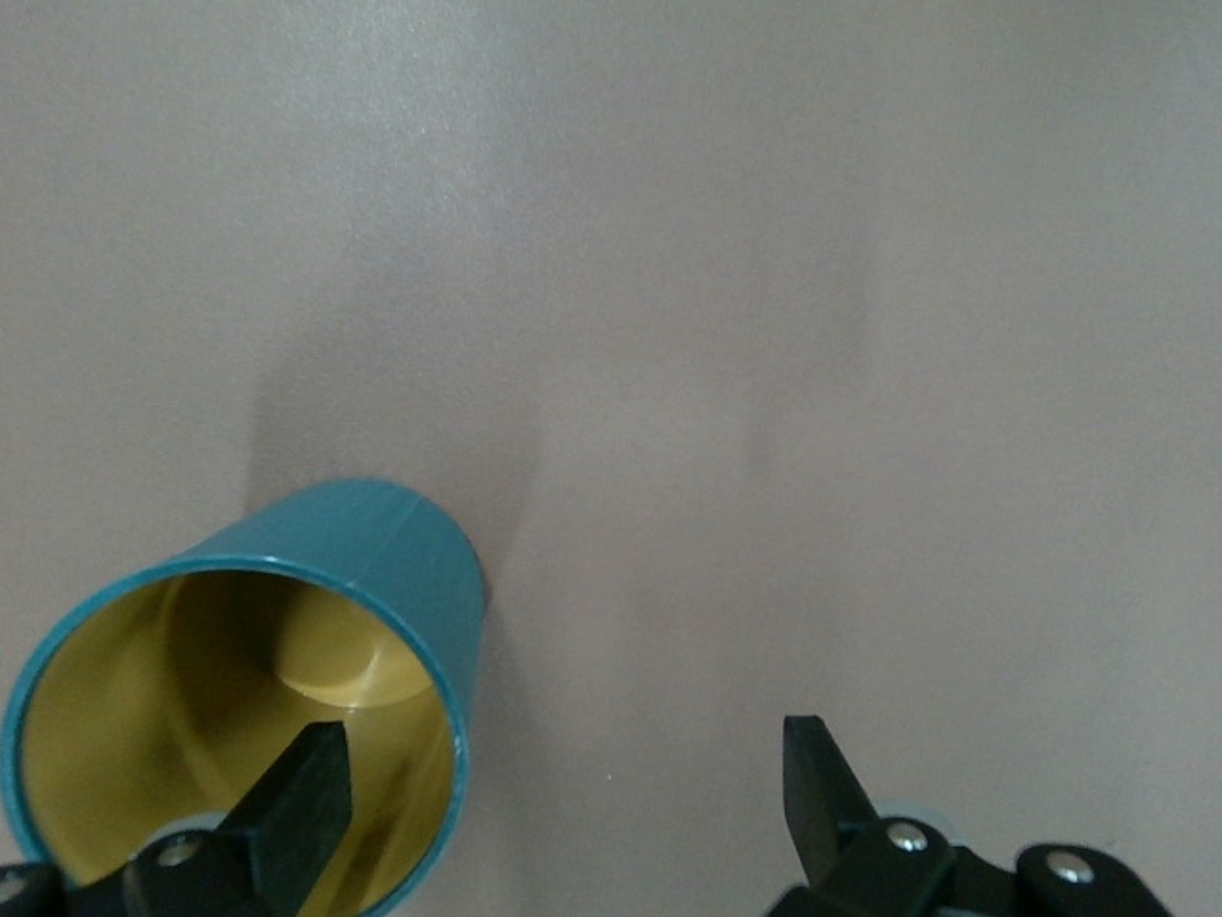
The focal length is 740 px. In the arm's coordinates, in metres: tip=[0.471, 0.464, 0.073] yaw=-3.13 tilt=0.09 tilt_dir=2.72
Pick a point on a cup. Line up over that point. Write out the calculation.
Cup: at (373, 554)
Where the gripper would land: (560, 615)
Error right in the image ≈ -0.040 m
Error up in the image ≈ 0.041 m
Image right, in the arm's axes = (cos(yaw), sin(yaw)) = (cos(-3.13), sin(-3.13)) = (-1.000, -0.012)
Image up, in the arm's axes = (-sin(yaw), cos(yaw)) = (0.012, -1.000)
Move = error right × image right + error up × image up = -0.040 × (-1.000, -0.012) + 0.041 × (0.012, -1.000) = (0.040, -0.041) m
Goal = tip + move = (0.471, 0.464) + (0.040, -0.041) = (0.511, 0.423) m
Distance to move = √(0.040² + (-0.041)²) = 0.057 m
Already lined up (within 0.02 m)? 0.057 ≥ 0.02, so no
